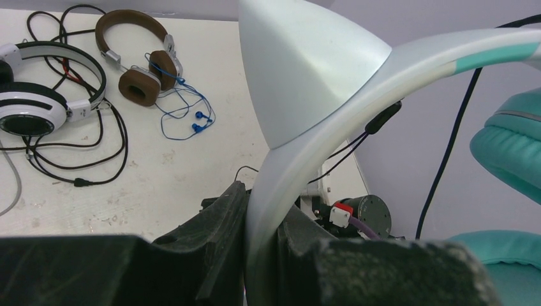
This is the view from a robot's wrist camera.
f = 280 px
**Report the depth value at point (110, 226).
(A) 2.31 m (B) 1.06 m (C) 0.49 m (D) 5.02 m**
C

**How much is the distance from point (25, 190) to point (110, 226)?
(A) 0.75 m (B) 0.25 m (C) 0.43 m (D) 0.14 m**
D

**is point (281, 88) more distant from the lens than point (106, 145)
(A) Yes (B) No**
B

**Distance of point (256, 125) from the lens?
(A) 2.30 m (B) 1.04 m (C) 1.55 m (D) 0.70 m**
D

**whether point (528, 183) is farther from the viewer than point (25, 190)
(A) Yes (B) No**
B

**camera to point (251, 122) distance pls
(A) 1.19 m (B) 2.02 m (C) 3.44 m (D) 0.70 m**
D

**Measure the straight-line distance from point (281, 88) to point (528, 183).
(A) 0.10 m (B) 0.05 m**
A

